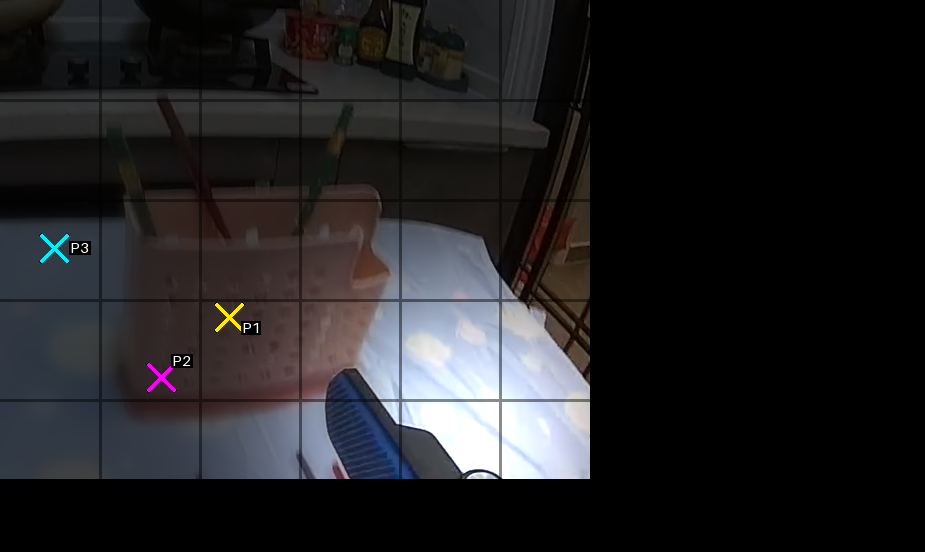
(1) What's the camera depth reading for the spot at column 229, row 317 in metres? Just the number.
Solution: 0.331
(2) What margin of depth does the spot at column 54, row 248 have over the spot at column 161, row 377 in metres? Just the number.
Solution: 0.152
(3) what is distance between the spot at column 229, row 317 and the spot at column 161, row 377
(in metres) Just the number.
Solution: 0.062
